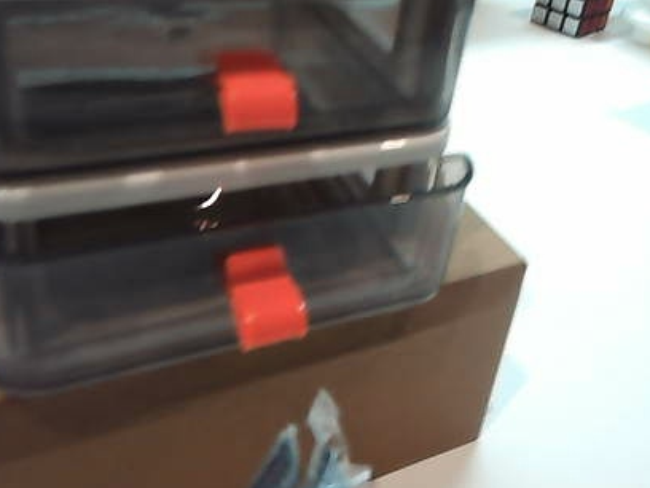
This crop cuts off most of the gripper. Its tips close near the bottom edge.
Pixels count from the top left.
What's the depth to the red handle located at (268, 302)? Answer: 0.183 m
How far apart sideways are the gripper tips and the red handle located at (268, 302), and in what direction? Answer: Left by 0.019 m
